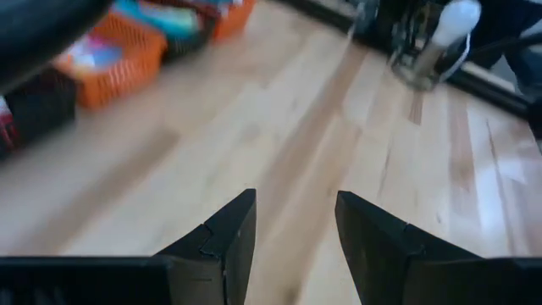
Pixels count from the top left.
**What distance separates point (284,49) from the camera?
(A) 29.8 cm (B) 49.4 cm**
(B)

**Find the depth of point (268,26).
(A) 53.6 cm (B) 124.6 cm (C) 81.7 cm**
(A)

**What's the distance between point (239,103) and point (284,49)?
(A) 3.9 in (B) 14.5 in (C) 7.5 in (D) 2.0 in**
(C)

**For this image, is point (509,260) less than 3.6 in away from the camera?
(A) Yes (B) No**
(A)

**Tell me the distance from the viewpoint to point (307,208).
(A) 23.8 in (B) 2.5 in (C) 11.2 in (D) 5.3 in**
(C)

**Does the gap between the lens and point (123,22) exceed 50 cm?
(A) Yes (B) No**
(B)

